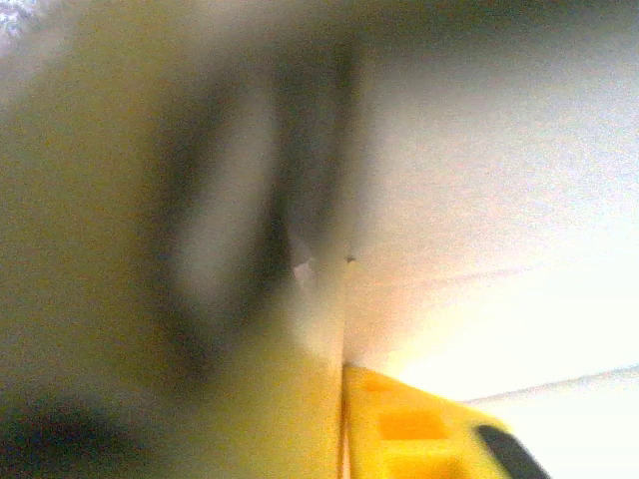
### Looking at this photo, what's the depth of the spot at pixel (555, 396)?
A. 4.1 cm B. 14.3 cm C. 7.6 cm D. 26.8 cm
D

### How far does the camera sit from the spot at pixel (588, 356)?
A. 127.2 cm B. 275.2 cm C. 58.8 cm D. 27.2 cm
D

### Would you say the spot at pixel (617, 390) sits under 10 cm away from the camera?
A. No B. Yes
A

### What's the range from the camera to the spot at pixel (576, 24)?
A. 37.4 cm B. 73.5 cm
A

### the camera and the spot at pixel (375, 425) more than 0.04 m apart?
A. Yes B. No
A

